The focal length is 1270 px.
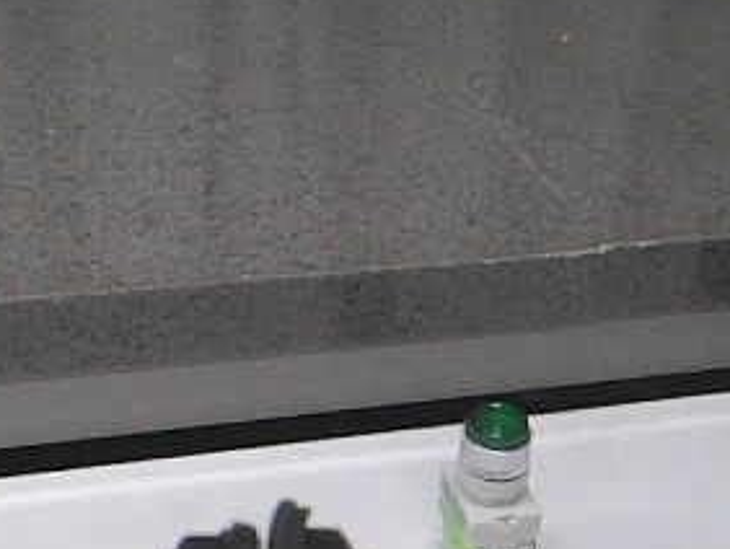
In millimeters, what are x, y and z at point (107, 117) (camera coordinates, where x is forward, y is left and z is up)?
(663, 136, 83)

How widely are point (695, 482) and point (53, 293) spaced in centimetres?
30.2

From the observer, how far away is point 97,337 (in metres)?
0.522

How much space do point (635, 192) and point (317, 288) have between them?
0.589ft

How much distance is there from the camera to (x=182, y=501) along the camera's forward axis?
1.805 feet

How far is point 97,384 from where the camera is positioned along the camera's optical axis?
551mm

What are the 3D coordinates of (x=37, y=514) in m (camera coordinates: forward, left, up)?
(0.534, 0.141, -0.103)

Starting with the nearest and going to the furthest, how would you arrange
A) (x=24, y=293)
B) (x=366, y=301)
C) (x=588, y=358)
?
(x=24, y=293) → (x=366, y=301) → (x=588, y=358)

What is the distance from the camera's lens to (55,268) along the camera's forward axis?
0.525m

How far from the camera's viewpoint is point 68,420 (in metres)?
0.558

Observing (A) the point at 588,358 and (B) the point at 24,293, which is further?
(A) the point at 588,358

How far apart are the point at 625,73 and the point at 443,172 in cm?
18.5

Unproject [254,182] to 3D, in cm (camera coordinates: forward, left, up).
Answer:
(61.1, 5.3, 4.4)

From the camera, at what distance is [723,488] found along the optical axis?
592 mm

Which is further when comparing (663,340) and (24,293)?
(663,340)

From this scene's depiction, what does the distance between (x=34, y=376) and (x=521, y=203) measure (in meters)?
0.241

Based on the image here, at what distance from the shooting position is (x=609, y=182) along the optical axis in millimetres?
637

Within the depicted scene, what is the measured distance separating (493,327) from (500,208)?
0.061m

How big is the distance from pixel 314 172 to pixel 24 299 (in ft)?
0.575

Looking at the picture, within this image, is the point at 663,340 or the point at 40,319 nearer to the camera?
the point at 40,319

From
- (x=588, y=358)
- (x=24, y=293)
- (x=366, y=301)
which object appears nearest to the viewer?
(x=24, y=293)

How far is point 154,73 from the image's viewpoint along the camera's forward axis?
71.9 cm

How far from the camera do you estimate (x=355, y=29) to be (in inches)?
31.49
